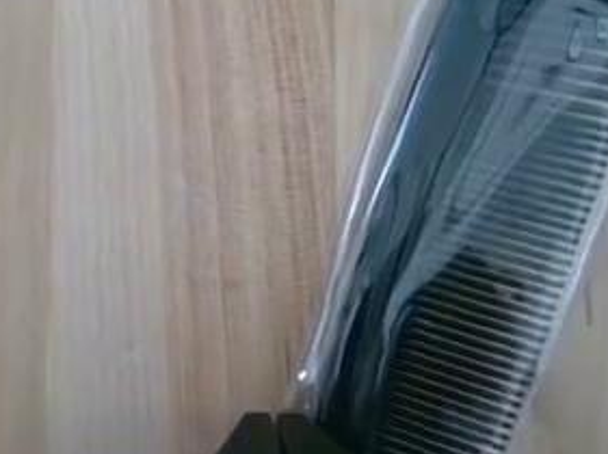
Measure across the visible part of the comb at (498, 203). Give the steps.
Real span ≈ 3.1 cm
Edges: (386, 161), (591, 239)
Span in the image = sqrt((591 - 386)^2 + (239 - 161)^2) = 219 px
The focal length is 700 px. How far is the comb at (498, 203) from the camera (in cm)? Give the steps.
Depth = focal length * real span / span in the image = 700 * 3.1 / 219 = 9.9 cm
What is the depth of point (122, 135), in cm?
10.8
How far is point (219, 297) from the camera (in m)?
0.105
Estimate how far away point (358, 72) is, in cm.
10.3
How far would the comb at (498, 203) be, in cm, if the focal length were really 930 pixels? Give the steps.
Depth = focal length * real span / span in the image = 930 * 3.1 / 219 = 13.2 cm
